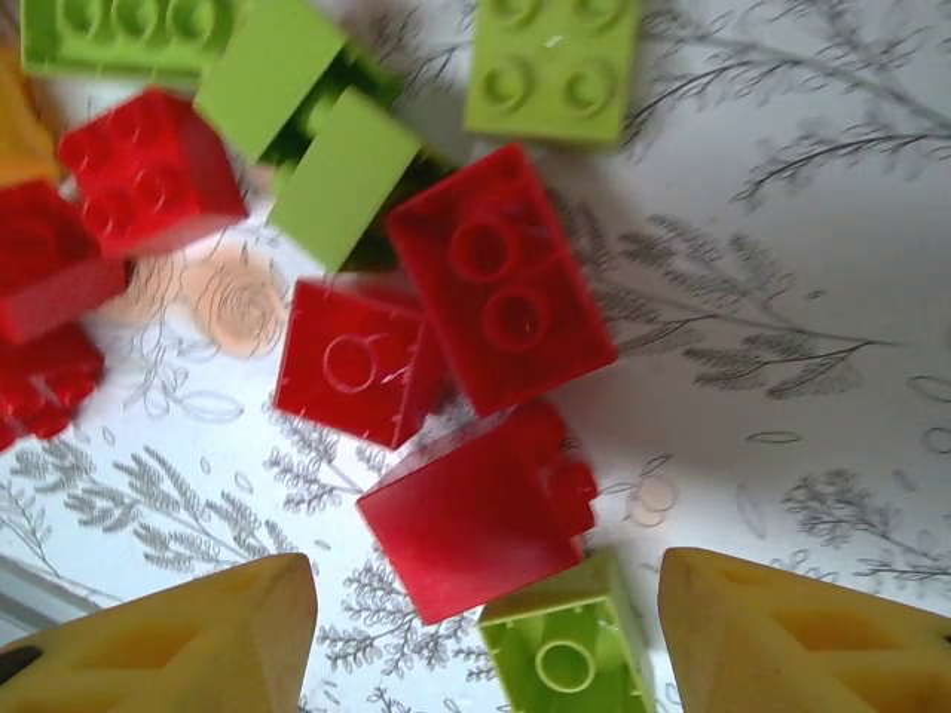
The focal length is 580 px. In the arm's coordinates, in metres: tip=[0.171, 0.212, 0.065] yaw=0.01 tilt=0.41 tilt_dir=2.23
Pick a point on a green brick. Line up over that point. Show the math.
Green brick: pixel (553, 63)
Going straight down, the gripper lands at: (515, 519)
Error right in the picture ≈ 0.007 m
Error up in the picture ≈ 0.090 m
Picture right, in the arm's axes = (cos(yaw), sin(yaw)) = (cos(0.01), sin(0.01)) = (1.000, 0.010)
Picture up, in the arm's axes = (-sin(yaw), cos(yaw)) = (-0.010, 1.000)
Move = error right · picture right + error up · picture up = 0.007 · (1.000, 0.010) + 0.090 · (-0.010, 1.000) = (0.006, 0.090) m
Goal = tip + move = (0.171, 0.212) + (0.006, 0.090) = (0.177, 0.302) m
Length of the move = √(0.006² + 0.090²) = 0.090 m
Lined up to begin with (within 0.02 m)? 0.090 ≥ 0.02, so no
